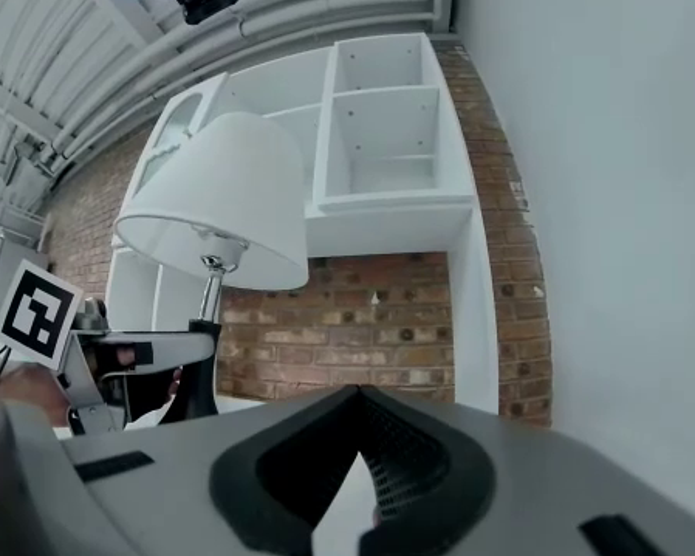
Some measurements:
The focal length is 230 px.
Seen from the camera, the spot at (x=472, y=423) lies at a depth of 2.6 inches.
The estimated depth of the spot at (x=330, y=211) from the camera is 16.8 inches.
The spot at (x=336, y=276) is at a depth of 28.3 inches.
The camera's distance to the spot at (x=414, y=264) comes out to 26.6 inches.
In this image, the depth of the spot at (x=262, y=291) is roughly 30.0 inches.
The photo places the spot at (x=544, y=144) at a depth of 19.4 inches.
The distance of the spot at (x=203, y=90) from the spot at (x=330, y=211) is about 29.8 inches.
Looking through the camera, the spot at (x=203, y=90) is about 24.9 inches away.
